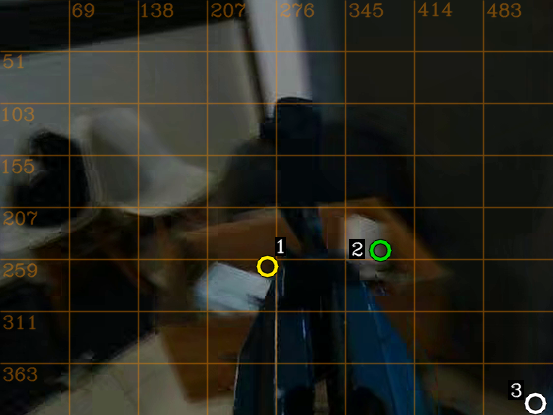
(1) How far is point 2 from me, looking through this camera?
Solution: 30.3 in from the camera.
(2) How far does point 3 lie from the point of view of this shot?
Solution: It's roughly 35.1 in from the lens.
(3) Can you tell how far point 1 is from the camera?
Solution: About 33.1 in from the camera.
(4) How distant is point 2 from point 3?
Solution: They're about 21.2 in apart.
